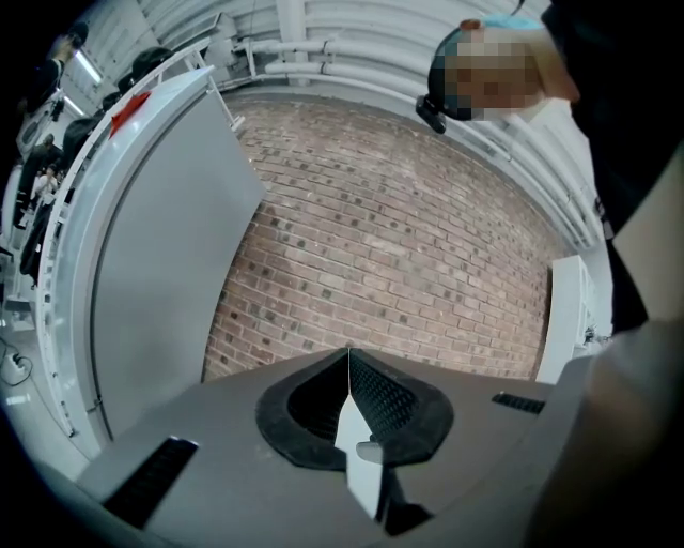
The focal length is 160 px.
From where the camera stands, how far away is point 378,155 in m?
0.795

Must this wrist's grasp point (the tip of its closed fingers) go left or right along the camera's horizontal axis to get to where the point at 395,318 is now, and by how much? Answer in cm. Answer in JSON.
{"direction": "right", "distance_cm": 21.7}

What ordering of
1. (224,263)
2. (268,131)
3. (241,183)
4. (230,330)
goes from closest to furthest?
1. (241,183)
2. (224,263)
3. (230,330)
4. (268,131)

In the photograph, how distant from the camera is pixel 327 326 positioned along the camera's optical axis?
65.0cm

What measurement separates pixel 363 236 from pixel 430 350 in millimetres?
621

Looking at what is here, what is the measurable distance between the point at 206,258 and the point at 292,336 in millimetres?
443

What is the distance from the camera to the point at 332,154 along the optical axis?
0.775 metres

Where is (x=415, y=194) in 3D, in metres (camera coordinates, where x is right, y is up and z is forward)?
(0.375, 0.411, 0.771)

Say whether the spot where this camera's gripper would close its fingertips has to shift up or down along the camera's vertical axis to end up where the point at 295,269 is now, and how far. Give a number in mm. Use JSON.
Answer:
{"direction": "up", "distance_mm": 63}

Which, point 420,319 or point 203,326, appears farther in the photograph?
point 420,319

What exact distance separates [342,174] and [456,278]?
788mm

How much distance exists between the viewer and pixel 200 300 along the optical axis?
0.458 meters

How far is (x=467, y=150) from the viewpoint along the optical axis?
88.7 cm

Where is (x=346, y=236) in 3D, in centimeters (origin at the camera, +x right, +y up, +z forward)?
(0.9, 15.9, 71.1)

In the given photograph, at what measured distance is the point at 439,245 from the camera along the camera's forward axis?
2.421 ft

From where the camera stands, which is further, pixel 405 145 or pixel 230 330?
pixel 405 145

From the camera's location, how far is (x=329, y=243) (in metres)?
0.701

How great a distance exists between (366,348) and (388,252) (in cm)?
43.6

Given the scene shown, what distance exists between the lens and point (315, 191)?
733 mm

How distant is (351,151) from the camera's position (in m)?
0.786

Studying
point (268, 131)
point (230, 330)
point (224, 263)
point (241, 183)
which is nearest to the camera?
point (241, 183)

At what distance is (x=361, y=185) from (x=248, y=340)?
2.978 feet

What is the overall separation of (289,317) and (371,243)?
0.482 m

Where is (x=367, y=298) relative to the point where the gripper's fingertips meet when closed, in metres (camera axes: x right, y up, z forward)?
(0.088, -0.061, 0.568)

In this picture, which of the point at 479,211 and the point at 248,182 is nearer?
the point at 248,182

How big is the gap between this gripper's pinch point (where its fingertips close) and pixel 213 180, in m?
0.560

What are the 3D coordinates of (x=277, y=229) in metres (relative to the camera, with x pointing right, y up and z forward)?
(-0.308, 0.192, 0.694)
